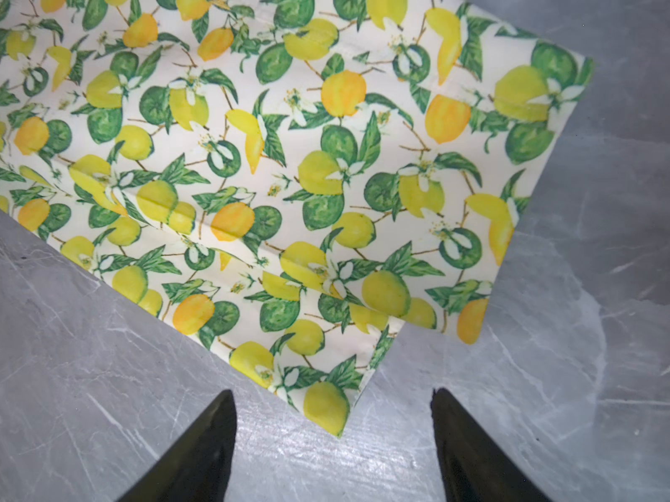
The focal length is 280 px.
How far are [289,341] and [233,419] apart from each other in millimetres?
65

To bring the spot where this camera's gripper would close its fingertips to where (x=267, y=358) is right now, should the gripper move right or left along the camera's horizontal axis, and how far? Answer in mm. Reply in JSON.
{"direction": "left", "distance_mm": 36}

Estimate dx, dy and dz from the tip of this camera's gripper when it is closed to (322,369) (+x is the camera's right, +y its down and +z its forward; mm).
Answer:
(-5, 12, 58)

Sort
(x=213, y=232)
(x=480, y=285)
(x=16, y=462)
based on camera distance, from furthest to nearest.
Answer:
(x=16, y=462)
(x=213, y=232)
(x=480, y=285)

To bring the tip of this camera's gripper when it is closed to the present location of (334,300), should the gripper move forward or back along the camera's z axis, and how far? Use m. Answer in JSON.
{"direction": "forward", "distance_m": 0.062}

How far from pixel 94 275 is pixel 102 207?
0.043 metres

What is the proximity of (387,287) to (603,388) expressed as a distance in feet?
0.391

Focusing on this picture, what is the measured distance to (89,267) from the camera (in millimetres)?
178

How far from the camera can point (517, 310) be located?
0.152 meters

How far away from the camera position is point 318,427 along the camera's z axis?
164mm

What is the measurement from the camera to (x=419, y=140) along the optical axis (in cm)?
15.4

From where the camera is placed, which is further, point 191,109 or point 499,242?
point 191,109

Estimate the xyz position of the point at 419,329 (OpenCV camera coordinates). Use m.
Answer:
(0.047, 0.041, 0.159)

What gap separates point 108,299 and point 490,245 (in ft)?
0.769

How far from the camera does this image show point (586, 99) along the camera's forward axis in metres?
0.151

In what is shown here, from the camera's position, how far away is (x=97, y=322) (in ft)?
0.611

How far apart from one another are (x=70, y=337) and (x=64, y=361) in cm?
1.5

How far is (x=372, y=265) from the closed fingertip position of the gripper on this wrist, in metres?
0.072

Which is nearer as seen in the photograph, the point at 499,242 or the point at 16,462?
the point at 499,242

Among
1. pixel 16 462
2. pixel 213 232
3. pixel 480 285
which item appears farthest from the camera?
pixel 16 462

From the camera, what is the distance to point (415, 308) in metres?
0.146

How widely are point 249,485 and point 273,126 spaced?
0.197m

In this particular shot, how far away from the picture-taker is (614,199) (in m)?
0.148

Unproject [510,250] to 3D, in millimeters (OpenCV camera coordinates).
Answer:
(95, 0, 154)

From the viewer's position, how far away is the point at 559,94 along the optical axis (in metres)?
0.144

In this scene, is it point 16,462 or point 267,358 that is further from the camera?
point 16,462

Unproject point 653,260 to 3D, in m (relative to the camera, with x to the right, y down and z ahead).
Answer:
(0.163, 0.004, 0.145)
